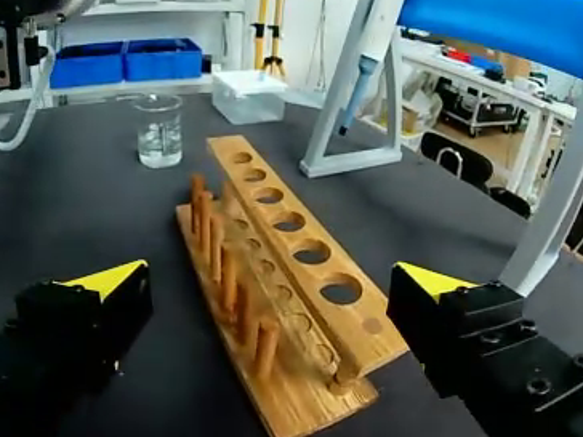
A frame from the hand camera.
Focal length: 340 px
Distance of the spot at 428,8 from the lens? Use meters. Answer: about 0.265 meters
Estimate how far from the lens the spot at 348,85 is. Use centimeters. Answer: about 37.8 centimeters
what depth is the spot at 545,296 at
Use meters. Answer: about 0.268 meters
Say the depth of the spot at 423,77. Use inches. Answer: about 117.4 inches
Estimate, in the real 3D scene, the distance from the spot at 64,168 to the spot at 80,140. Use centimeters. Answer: about 9.7 centimeters
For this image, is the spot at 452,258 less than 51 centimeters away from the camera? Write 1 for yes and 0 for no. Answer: 1
